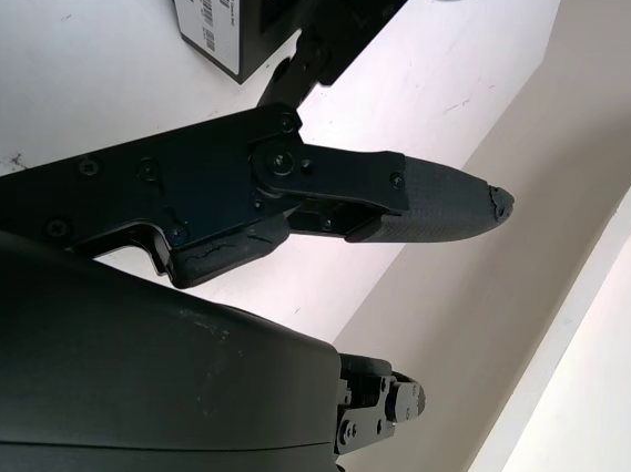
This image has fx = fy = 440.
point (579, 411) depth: 0.76 m.
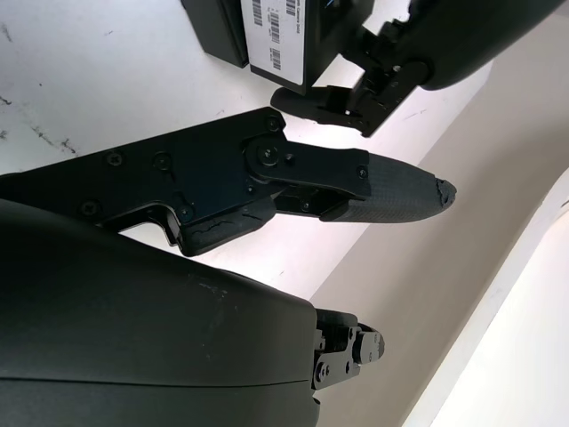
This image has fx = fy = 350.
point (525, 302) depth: 0.79 m.
